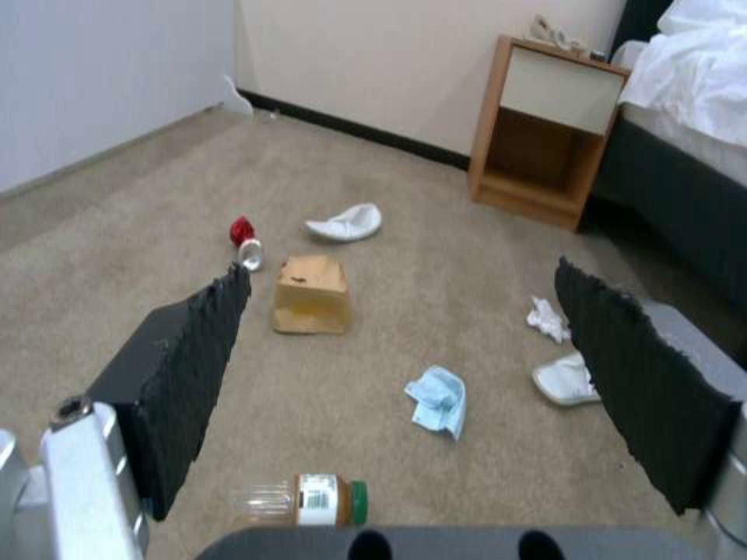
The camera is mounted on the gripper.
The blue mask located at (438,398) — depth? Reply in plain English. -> 25.9 inches.
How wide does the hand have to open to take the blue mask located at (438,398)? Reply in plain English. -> Around 4.3 inches across.
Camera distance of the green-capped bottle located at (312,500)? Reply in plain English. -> Somewhere near 17.8 inches.
